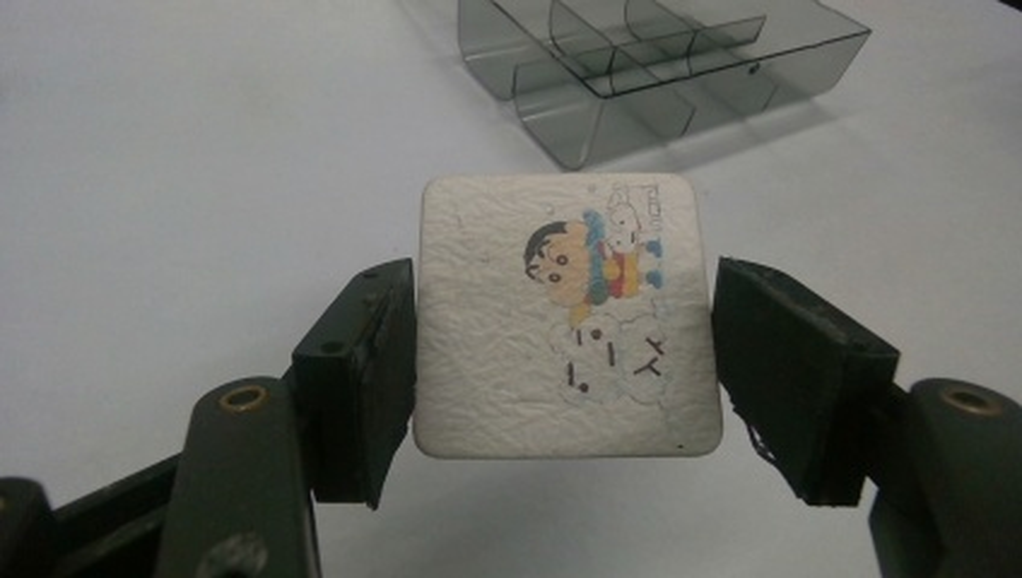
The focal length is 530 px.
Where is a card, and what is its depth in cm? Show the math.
Location: (565, 335)
Endpoints: (418, 315), (707, 315)
Size in pixels = 707 − 418 = 289 px
Real size ≈ 5.0 cm
Depth = focal length × real size / size in pixels = 530 × 5.0 / 289 = 9.2 cm
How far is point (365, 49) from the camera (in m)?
0.292
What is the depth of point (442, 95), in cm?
27.3
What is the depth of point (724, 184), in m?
0.251
